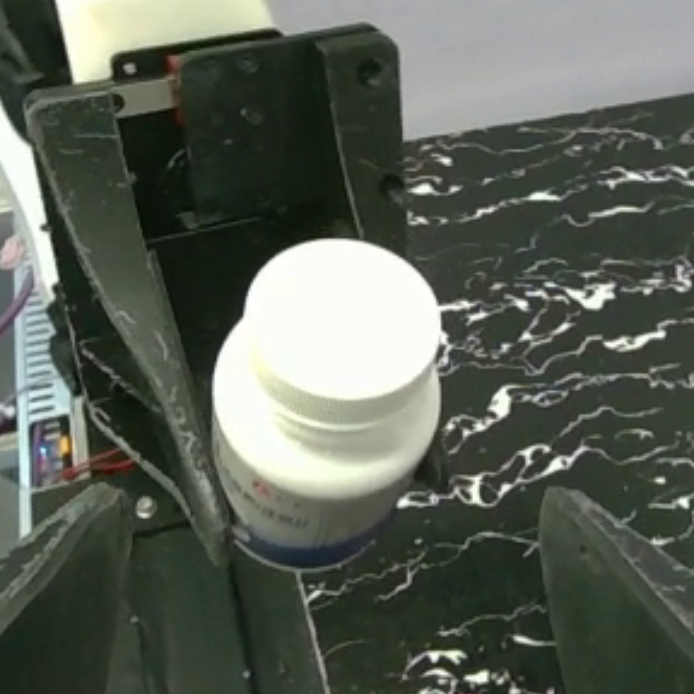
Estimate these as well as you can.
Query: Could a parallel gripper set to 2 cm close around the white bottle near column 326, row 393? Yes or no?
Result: no
